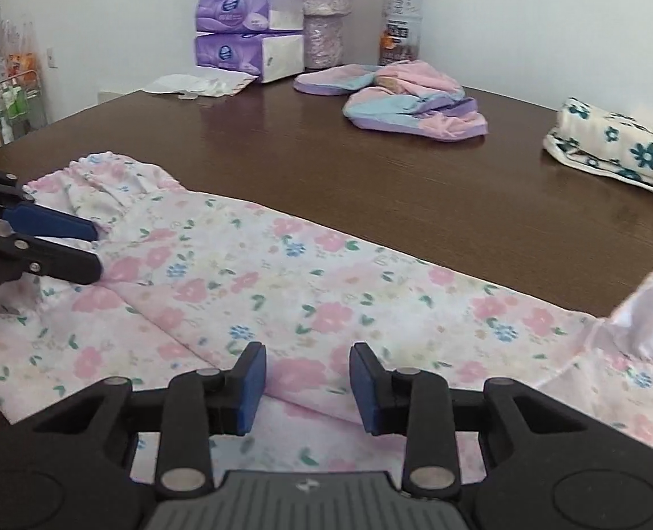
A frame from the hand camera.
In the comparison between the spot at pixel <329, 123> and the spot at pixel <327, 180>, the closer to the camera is the spot at pixel <327, 180>.
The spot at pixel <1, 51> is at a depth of 1.397 m.
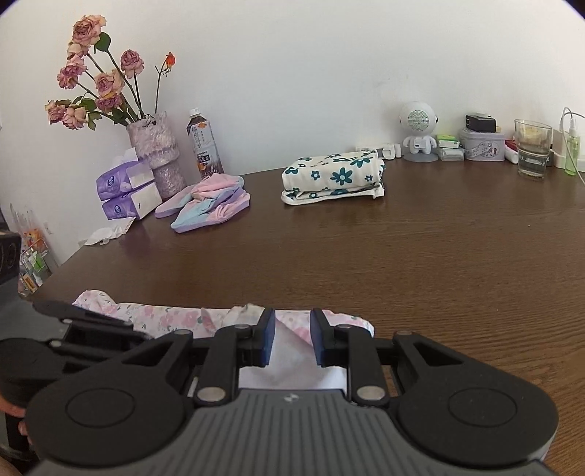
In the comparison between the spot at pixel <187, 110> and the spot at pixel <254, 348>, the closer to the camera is the spot at pixel <254, 348>.
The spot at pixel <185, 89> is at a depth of 0.625 m.
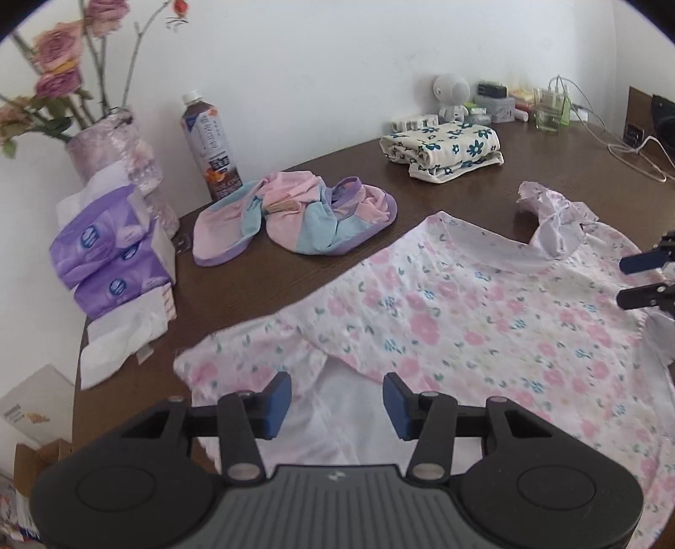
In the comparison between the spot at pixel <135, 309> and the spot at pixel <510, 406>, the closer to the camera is the spot at pixel <510, 406>.
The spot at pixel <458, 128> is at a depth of 0.452 m.
